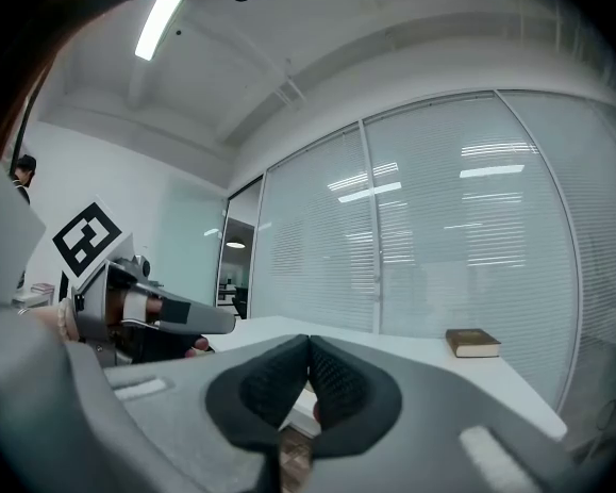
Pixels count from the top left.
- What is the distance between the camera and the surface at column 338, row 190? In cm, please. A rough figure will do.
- 109 cm
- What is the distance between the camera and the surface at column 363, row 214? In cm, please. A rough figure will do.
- 93 cm
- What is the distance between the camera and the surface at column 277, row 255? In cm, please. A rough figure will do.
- 130 cm
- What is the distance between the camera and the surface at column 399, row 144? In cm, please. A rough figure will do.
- 88 cm
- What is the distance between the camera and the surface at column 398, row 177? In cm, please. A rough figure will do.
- 84 cm
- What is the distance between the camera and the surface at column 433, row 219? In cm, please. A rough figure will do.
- 69 cm
